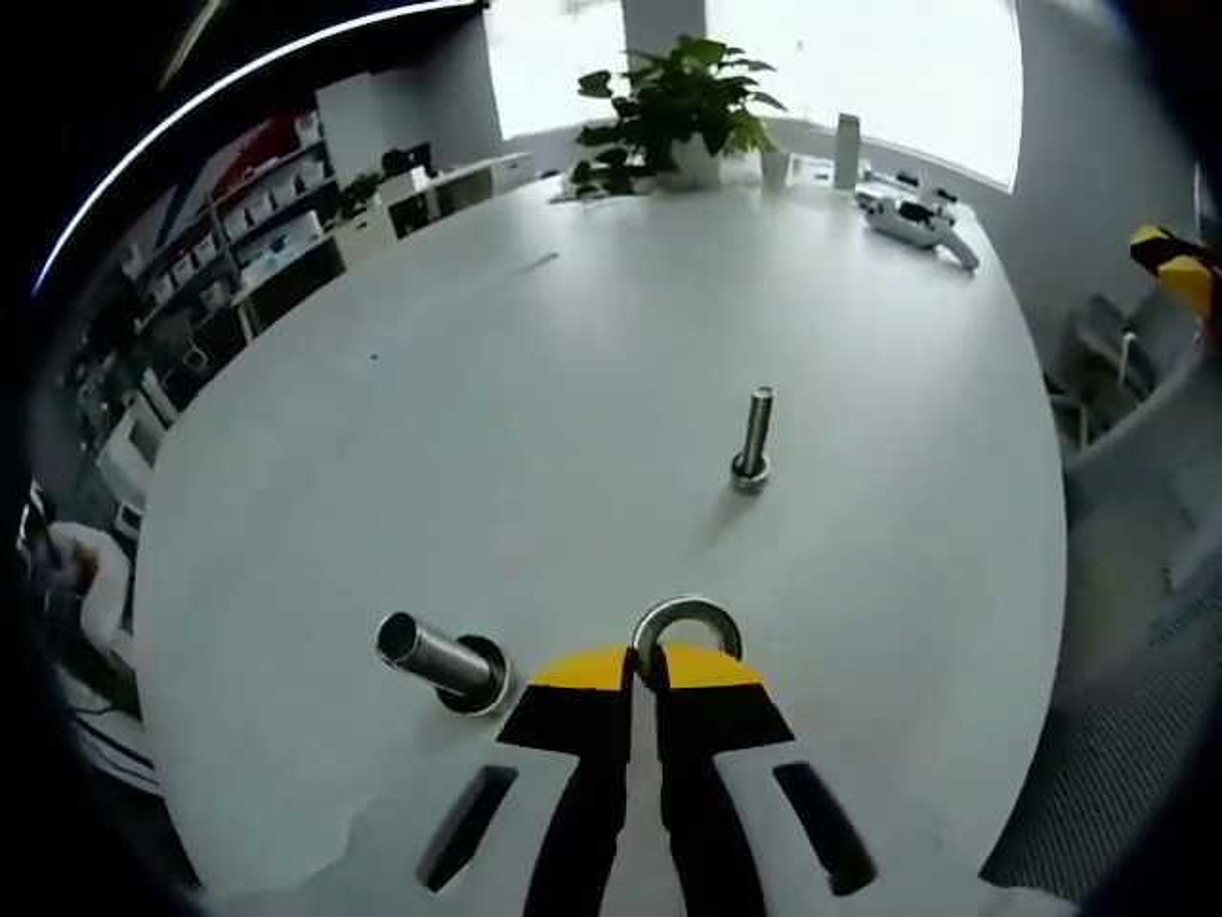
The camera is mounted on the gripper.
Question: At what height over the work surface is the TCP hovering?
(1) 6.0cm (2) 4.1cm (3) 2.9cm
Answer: 2

